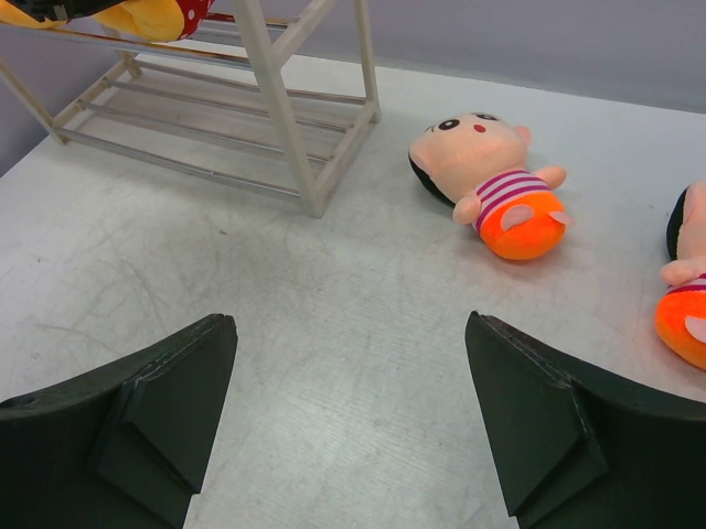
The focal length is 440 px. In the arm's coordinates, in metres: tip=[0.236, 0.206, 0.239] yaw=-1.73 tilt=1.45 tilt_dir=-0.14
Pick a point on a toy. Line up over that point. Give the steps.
Toy: at (469, 159)
Spot straight below the gripper: (395, 450)
Error right in the image: about 0.088 m
Error up in the image: about 0.242 m
Image right, in the arm's axes = (cos(yaw), sin(yaw)) = (cos(-1.73), sin(-1.73)) = (-0.159, -0.987)
Image up, in the arm's axes = (-sin(yaw), cos(yaw)) = (0.987, -0.159)
Move = error right * image right + error up * image up = 0.088 * (-0.159, -0.987) + 0.242 * (0.987, -0.159) = (0.225, -0.125) m
Target = tip + move = (0.236, 0.206) + (0.225, -0.125) = (0.461, 0.081) m
Distance to move = sqrt(0.225^2 + (-0.125)^2) = 0.257 m
Lined up already (within 0.02 m)? 0.257 >= 0.02, so no
